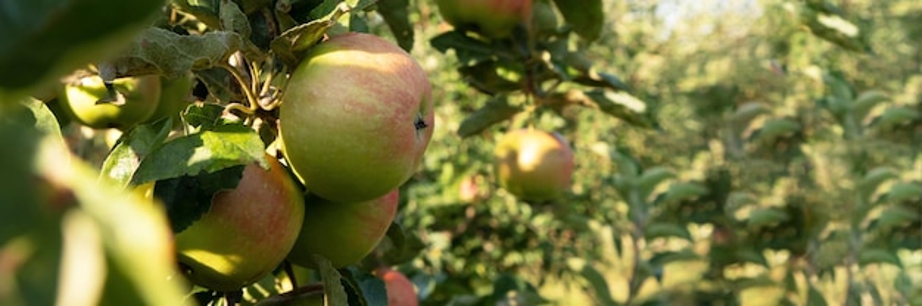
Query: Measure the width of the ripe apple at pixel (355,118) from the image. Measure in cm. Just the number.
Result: 7.5
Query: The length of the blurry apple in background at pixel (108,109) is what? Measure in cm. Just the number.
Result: 6.2
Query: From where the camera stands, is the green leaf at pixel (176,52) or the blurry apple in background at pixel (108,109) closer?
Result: green leaf
